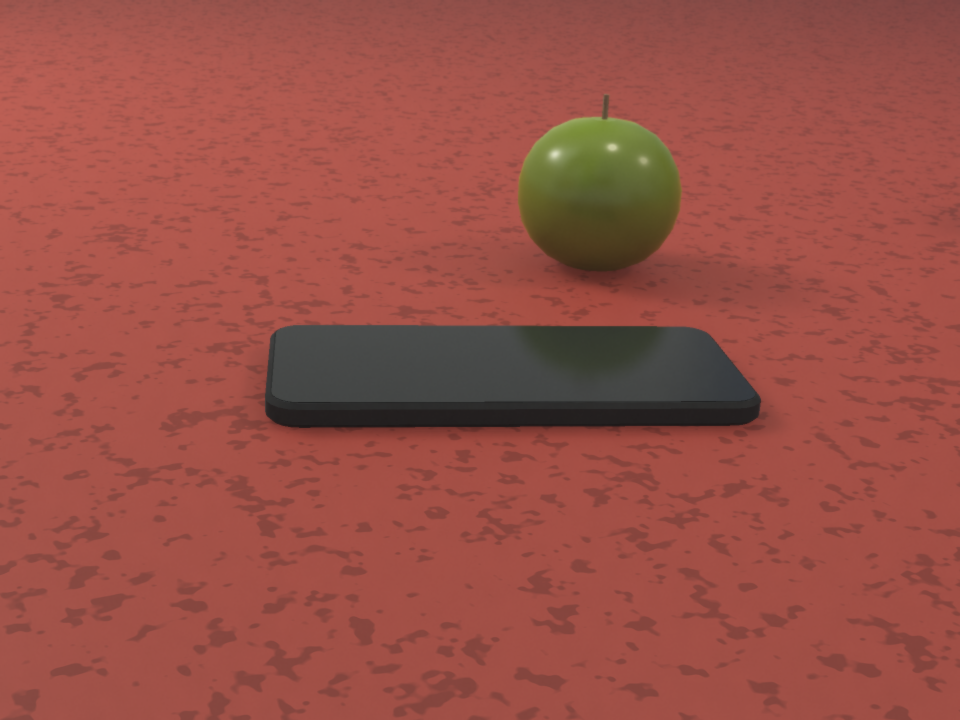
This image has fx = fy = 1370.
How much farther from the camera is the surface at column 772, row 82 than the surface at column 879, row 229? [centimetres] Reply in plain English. From the camera, the surface at column 772, row 82 is more distant than the surface at column 879, row 229 by 44.6cm.
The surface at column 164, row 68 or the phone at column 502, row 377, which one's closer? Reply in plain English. From the camera's viewpoint, the closer of the phone at column 502, row 377 and the surface at column 164, row 68 is the phone at column 502, row 377.
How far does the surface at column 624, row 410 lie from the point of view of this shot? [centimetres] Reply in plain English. The range from the camera to the surface at column 624, row 410 is 42.6cm.
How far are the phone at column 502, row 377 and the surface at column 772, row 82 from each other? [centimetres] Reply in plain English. A string stretched from the phone at column 502, row 377 to the surface at column 772, row 82 would measure 75.9cm.
